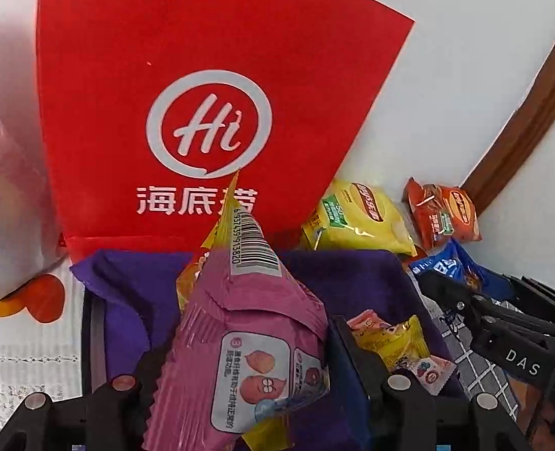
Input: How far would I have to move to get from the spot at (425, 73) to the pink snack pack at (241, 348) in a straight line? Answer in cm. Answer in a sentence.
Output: The Euclidean distance from the spot at (425, 73) to the pink snack pack at (241, 348) measures 40.4 cm.
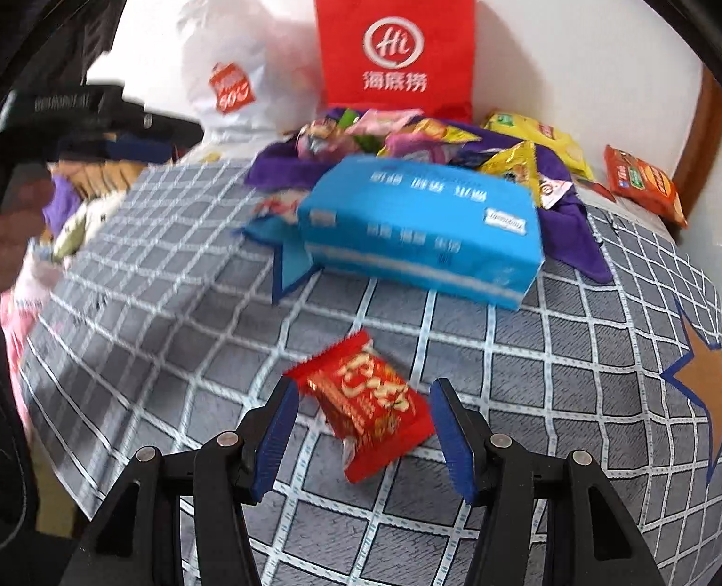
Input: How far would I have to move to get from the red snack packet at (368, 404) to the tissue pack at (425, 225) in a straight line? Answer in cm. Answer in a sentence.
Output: The Euclidean distance from the red snack packet at (368, 404) to the tissue pack at (425, 225) measures 10.0 cm.
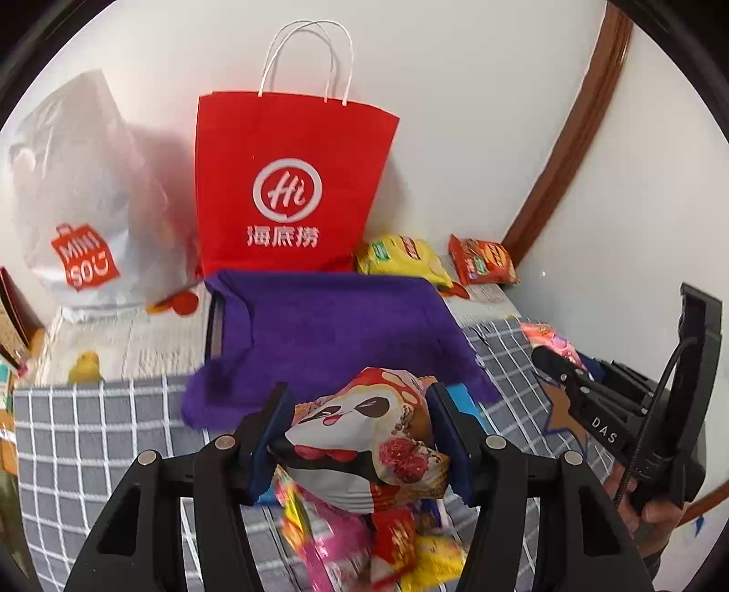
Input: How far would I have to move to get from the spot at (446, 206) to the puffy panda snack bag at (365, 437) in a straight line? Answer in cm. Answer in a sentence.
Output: The Euclidean distance from the spot at (446, 206) to the puffy panda snack bag at (365, 437) measures 54.9 cm.
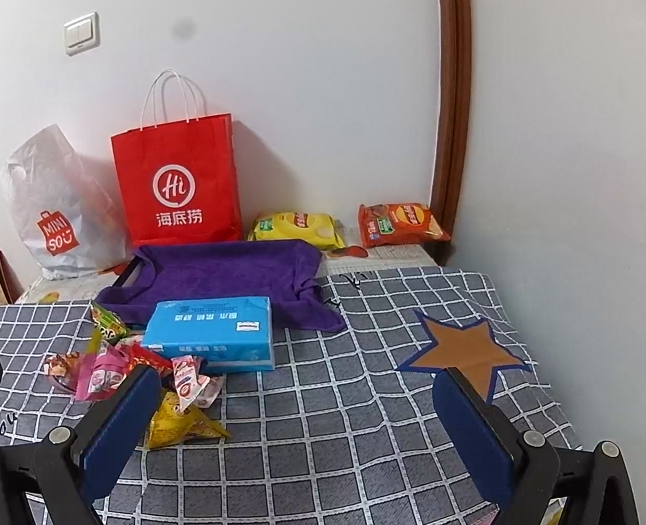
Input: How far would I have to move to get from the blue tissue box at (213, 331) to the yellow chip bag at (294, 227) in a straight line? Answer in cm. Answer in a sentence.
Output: The Euclidean distance from the blue tissue box at (213, 331) to the yellow chip bag at (294, 227) measures 34.0 cm.
